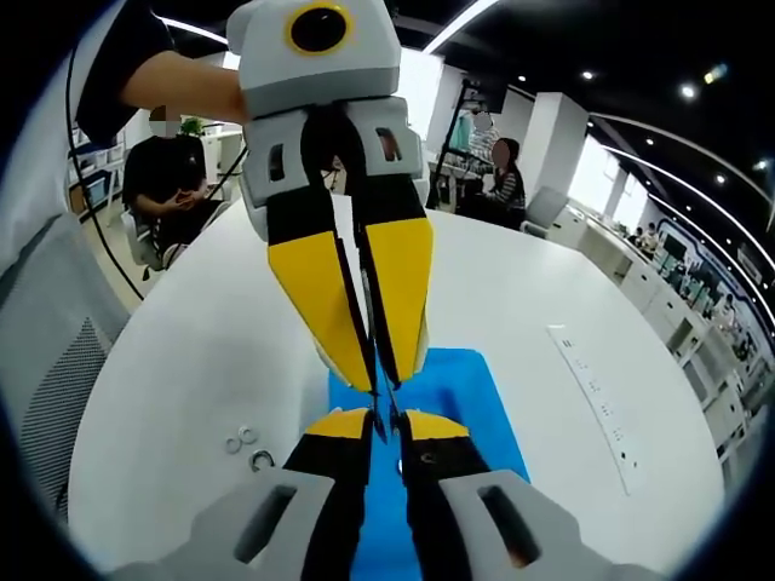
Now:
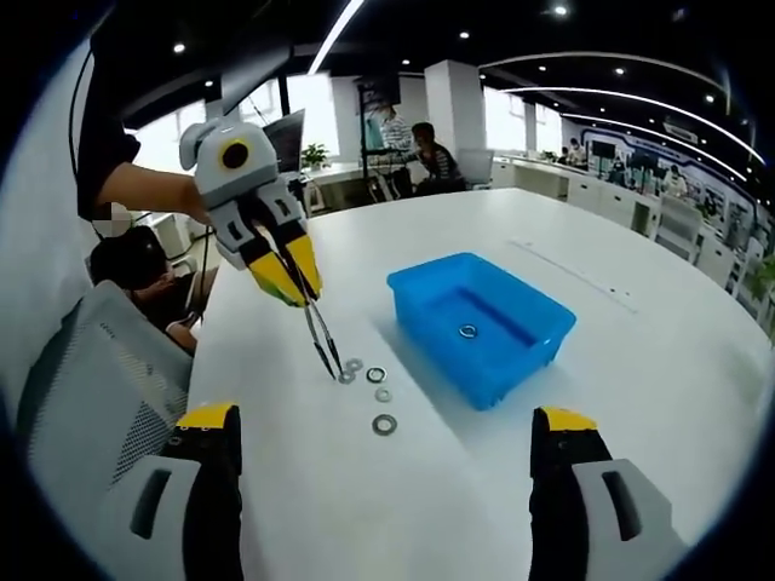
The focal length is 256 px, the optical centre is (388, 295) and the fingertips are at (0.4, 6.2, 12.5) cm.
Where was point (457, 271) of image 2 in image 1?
[455, 368]
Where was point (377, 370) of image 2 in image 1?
[267, 458]
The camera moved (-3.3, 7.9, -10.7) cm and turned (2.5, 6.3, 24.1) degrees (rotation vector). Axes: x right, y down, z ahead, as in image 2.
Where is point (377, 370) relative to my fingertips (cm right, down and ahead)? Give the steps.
In image 1: (267, 458)
Lens distortion: too large to triangulate
Depth ≈ 23.1 cm
Right of the camera ≈ -1.1 cm
Down from the camera ≈ 7.0 cm
From the fingertips = (right, down, depth) - fingertips = (-1.1, 7.0, 23.1) - (0.4, 6.2, 12.5) = (-1.5, 0.8, 10.6) cm
Between the fingers? no
